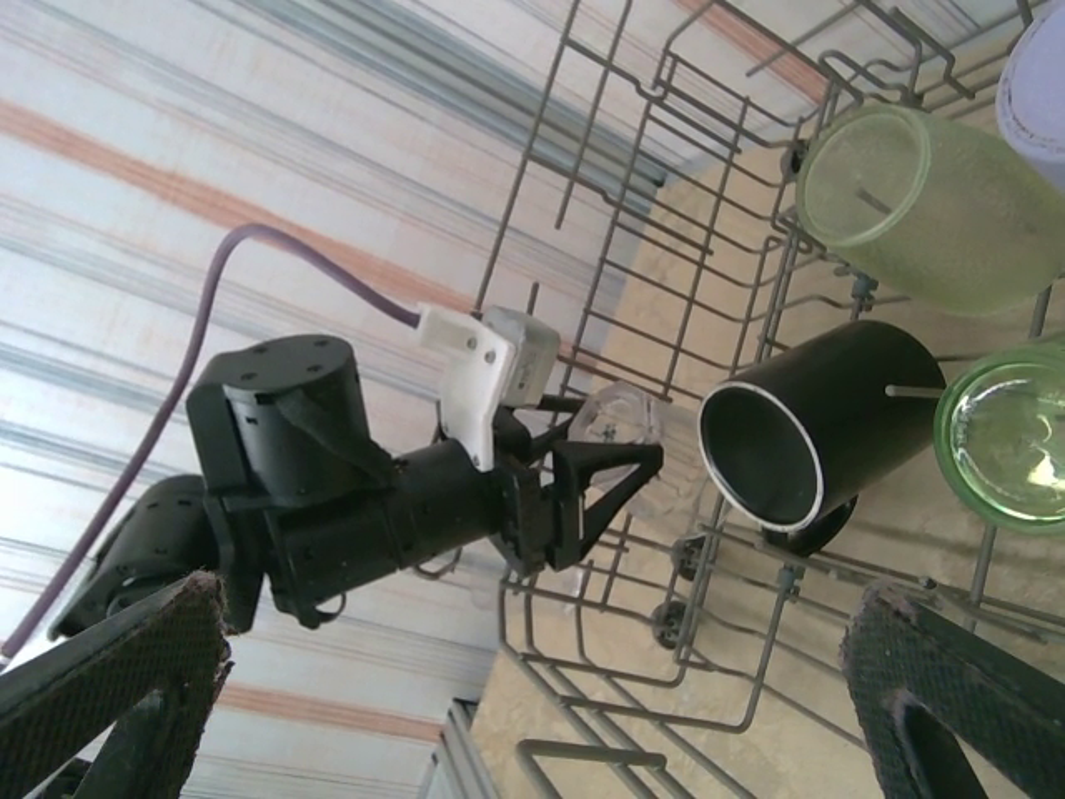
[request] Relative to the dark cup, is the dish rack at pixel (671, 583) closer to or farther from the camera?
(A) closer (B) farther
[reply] B
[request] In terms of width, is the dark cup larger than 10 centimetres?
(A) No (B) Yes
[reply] A
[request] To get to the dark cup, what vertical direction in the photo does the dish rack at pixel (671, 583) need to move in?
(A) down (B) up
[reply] B
